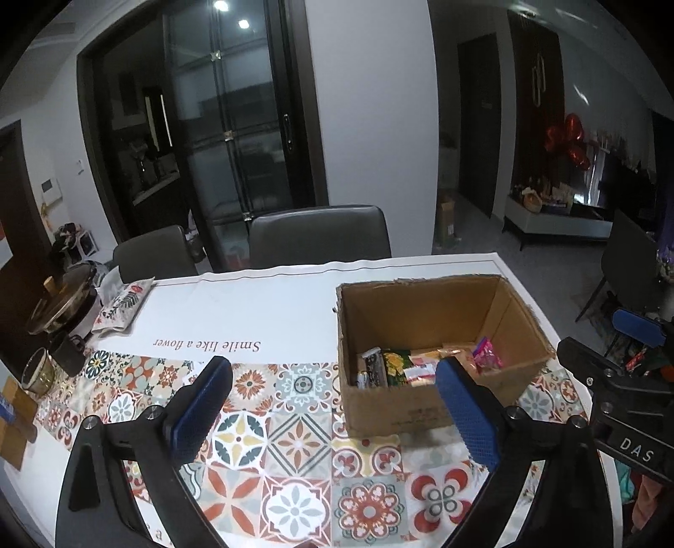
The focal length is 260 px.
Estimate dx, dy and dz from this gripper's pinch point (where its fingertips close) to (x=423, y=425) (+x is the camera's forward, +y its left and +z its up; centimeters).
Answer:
(14.8, -11.3, -13.9)

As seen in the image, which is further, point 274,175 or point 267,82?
point 274,175

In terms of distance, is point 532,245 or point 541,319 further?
point 532,245

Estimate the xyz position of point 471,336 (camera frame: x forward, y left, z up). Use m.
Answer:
(0.381, -0.227, -0.082)

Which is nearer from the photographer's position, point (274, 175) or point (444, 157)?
point (274, 175)

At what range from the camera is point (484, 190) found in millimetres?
2439

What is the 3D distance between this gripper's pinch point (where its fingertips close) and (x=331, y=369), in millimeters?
289

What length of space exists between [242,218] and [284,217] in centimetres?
96.1

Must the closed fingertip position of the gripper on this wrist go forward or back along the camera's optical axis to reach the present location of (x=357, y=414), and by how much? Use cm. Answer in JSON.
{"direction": "forward", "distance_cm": 10.7}

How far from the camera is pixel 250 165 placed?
4.191 ft

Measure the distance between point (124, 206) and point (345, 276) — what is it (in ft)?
6.066

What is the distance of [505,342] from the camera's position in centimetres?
29.9

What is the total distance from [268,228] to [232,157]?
2.947ft

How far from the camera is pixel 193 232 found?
213.8cm

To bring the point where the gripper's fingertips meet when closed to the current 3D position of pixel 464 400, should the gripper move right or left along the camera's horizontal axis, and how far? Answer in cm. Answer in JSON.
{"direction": "right", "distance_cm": 4.9}

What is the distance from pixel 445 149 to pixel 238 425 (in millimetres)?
3578

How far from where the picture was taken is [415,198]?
1.296 meters

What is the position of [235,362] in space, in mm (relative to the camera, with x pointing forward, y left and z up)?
(426, 175, -135)

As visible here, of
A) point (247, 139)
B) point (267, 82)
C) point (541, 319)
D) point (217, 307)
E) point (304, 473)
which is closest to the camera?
point (304, 473)

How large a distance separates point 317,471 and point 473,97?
3454 mm

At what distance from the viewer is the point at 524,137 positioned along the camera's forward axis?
1.557 m

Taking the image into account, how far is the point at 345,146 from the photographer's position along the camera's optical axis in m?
1.131

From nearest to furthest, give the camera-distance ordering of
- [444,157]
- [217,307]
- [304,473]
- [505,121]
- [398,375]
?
[304,473], [398,375], [217,307], [505,121], [444,157]

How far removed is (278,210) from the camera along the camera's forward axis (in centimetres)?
146.0

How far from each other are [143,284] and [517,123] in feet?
9.015

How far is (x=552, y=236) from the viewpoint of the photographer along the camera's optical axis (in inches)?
73.56

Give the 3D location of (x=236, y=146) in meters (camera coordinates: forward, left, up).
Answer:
(1.200, 0.531, 0.767)
